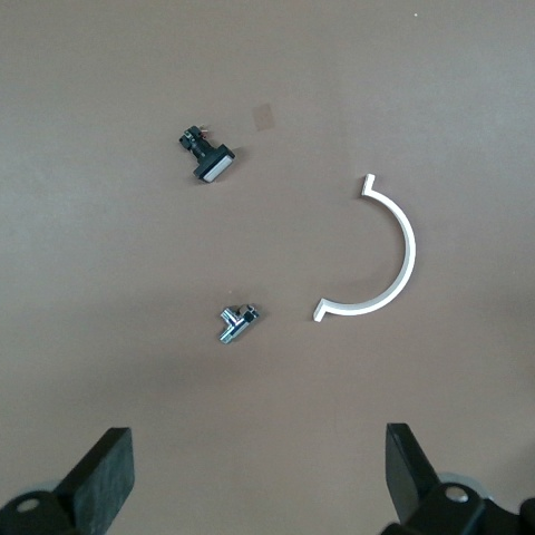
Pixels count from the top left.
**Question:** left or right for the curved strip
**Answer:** Right

